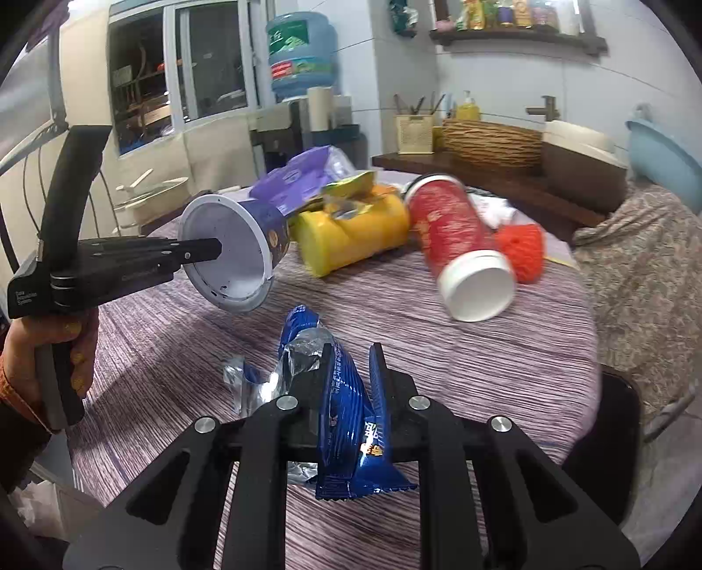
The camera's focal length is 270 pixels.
Q: Camera-to-point at (x=541, y=251) range? Reply in plain English.
A: I'd estimate 0.238 m.
Q: Could you estimate how far the point at (x=495, y=422) is from the camera? Reply in plain English.
A: I'd estimate 0.063 m.
Q: Which is closer: the point at (x=485, y=413), the point at (x=265, y=357)? Reply in plain English.
A: The point at (x=485, y=413), it seems.
